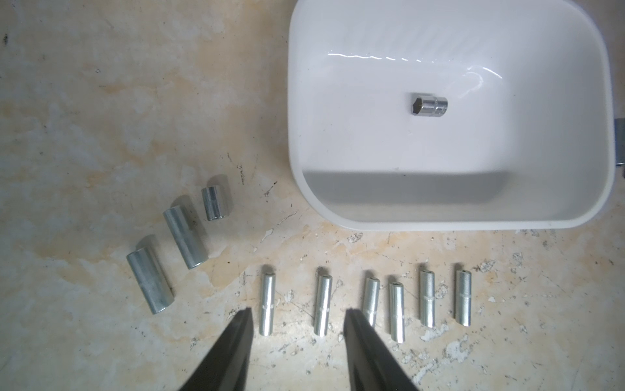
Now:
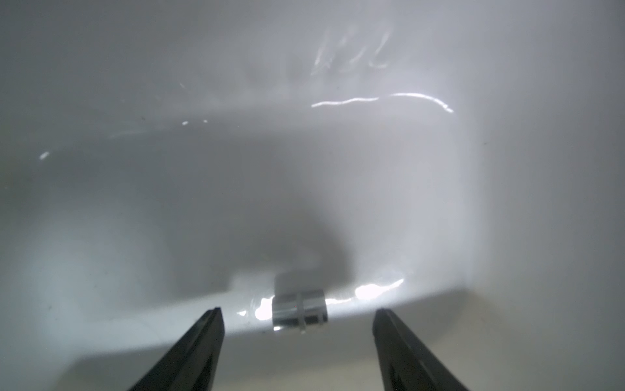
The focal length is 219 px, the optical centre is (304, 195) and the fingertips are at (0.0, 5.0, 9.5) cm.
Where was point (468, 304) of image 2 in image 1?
[508, 179]
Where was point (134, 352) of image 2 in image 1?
[337, 172]
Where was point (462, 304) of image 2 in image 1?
[505, 179]
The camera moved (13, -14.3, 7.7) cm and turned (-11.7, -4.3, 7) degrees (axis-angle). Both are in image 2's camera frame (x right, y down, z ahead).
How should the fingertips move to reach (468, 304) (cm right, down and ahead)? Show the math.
In image 1: (508, 179)
Lens distortion: small
Corrected for the turn = (508, 179) rotated by (11.7, 4.3, -7) degrees = (546, 100)
Shift in y = 100 - 304 = -204 px
Pixels from centre = 100 - 195 = -95 px
Depth = (focal length * move down - pixels from centre * move ahead) / shift = (219 * (-14.3) - (-95) * 7.7) / (-204) = (-3131.7 - (-731.5)) / (-204) = -2400.2 / (-204) = 11.8 cm
Right of the camera ≈ 8.9 cm
Down from the camera ≈ 5.5 cm
Offset = (right, down, depth) - fingertips = (8.9, 5.5, 11.8) - (0.0, 5.0, 9.5) = (8.9, 0.5, 2.3) cm
Between the fingers? no
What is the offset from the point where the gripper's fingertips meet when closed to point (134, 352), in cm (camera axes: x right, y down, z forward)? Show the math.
In image 1: (337, 172)
Lens distortion: small
Corrected for the turn = (337, 172) rotated by (11.7, 4.3, -7) degrees = (350, 119)
Shift in y = 119 - 352 = -233 px
Pixels from centre = 119 - 195 = -76 px
Depth = (focal length * move down - pixels from centre * move ahead) / shift = (219 * (-14.3) - (-76) * 7.7) / (-233) = (-3131.7 - (-585.2)) / (-233) = -2546.5 / (-233) = 10.9 cm
Right of the camera ≈ -8.5 cm
Down from the camera ≈ 7.3 cm
Offset = (right, down, depth) - fingertips = (-8.5, 7.3, 10.9) - (0.0, 5.0, 9.5) = (-8.5, 2.3, 1.4) cm
Between the fingers? no
